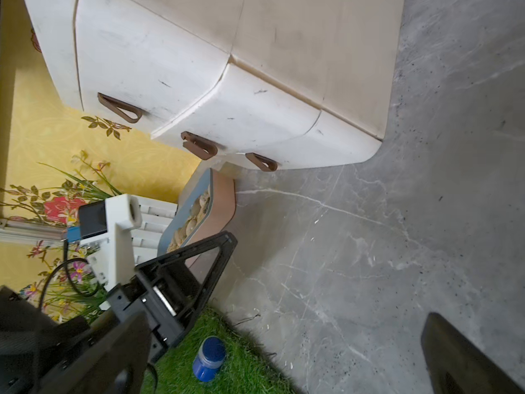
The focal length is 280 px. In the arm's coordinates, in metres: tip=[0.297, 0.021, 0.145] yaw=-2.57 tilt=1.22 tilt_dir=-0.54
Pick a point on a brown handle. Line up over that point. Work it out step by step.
Brown handle: pixel (197, 145)
Going straight down, the gripper lands at: (461, 337)
Offset right in the picture ≈ -0.176 m
Offset up in the picture ≈ 0.172 m
Picture right, in the arm's axes = (cos(yaw), sin(yaw)) = (cos(-2.57), sin(-2.57)) = (-0.841, -0.541)
Picture up, in the arm's axes = (-sin(yaw), cos(yaw)) = (0.541, -0.841)
Move = offset right × picture right + offset up × picture up = -0.176 × (-0.841, -0.541) + 0.172 × (0.541, -0.841) = (0.241, -0.049) m
New position = tip + move = (0.297, 0.021) + (0.241, -0.049) = (0.538, -0.028) m
Distance to move = √(0.241² + (-0.049)²) = 0.246 m
Lined up before the move (within 0.02 m)? 0.246 ≥ 0.02, so no
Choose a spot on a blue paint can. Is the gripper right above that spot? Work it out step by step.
Blue paint can: pixel (211, 355)
Going straight down, the gripper lands at: (461, 337)
Offset right in the picture ≈ -0.275 m
Offset up in the picture ≈ -0.015 m
Picture right, in the arm's axes = (cos(yaw), sin(yaw)) = (cos(-2.57), sin(-2.57)) = (-0.841, -0.541)
Picture up, in the arm's axes = (-sin(yaw), cos(yaw)) = (0.541, -0.841)
Move = offset right × picture right + offset up × picture up = -0.275 × (-0.841, -0.541) + (-0.015) × (0.541, -0.841) = (0.223, 0.161) m
New position = tip + move = (0.297, 0.021) + (0.223, 0.161) = (0.520, 0.182) m
Distance to move = √(0.223² + 0.161²) = 0.275 m
Lined up (within 0.02 m)? 0.275 ≥ 0.02, so no
